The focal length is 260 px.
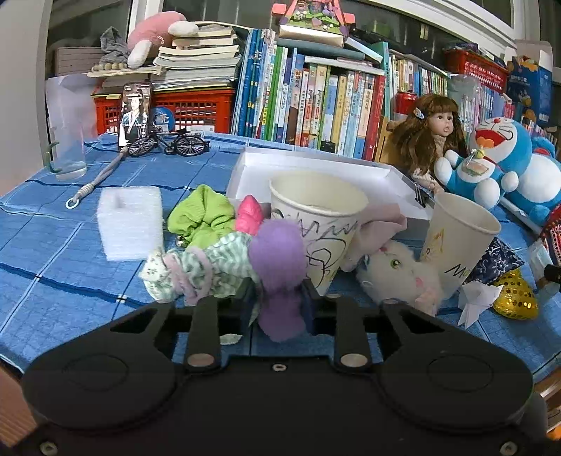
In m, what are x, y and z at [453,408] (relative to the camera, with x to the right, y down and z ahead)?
(0.037, 0.039, 0.035)

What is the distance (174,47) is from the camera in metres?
0.495

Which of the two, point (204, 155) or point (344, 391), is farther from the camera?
point (204, 155)

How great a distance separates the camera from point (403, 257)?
0.698 feet

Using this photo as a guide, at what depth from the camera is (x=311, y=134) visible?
0.636 m

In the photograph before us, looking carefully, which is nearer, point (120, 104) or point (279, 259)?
point (279, 259)

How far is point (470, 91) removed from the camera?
1.608 feet

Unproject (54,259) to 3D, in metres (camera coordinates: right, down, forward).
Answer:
(-0.233, 0.040, 0.196)

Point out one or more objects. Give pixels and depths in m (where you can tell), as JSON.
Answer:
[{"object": "green scrunchie", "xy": [201, 216], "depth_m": 0.234}, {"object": "striped rag toy", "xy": [196, 269]}, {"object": "white plush cat", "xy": [404, 274], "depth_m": 0.194}, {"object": "purple pompom", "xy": [278, 260], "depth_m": 0.127}, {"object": "scribbled paper cup", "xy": [317, 224], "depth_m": 0.165}, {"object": "blue cloth", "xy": [53, 252]}]

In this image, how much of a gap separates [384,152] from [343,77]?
215 mm

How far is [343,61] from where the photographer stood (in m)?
0.535

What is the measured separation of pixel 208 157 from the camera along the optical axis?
1.601 ft

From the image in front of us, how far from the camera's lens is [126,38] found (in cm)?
57.5

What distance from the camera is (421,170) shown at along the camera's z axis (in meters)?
0.515

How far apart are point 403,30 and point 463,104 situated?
357 mm

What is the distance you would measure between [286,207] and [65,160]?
0.446m

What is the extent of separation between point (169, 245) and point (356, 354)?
226mm

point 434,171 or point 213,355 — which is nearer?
point 213,355
